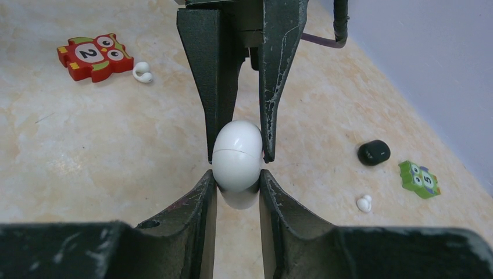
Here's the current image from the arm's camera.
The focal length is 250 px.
What does the black bud at pixel (373,152) measure across? In cm, please. ~3.8cm.
How much distance separates the camera from the case at pixel (235,157)? In cm, please. ~11.7cm.
Next, the distance between the black bud at pixel (373,152) and the case at pixel (235,157). In cm, please. ~35.8cm.
